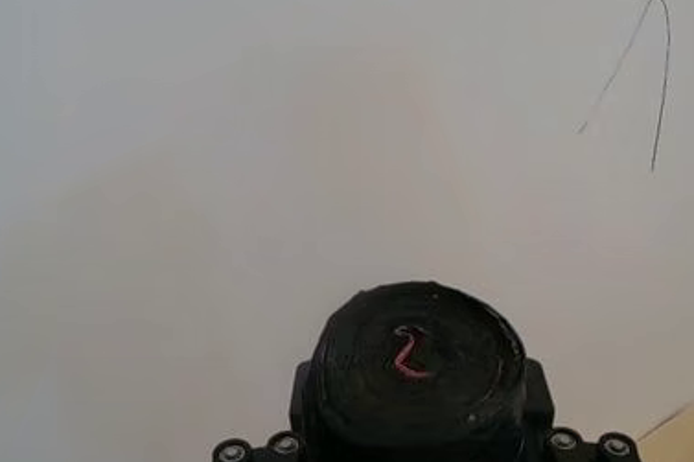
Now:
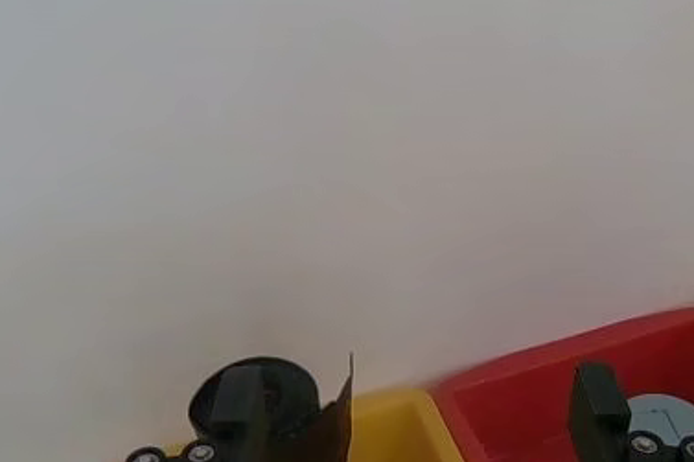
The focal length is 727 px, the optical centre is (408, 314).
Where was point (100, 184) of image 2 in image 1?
out of view
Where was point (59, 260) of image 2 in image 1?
out of view
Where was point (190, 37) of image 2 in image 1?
out of view
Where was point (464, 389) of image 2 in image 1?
out of view
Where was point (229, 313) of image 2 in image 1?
out of view
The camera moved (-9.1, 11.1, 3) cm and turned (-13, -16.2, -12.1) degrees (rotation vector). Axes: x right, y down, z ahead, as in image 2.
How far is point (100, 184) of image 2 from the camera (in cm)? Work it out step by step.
Same point in image 1: out of view, so can't triangulate
Estimated depth ~ 28.1 cm
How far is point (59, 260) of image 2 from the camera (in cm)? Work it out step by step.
Same point in image 1: out of view, so can't triangulate
Estimated depth ~ 29.4 cm
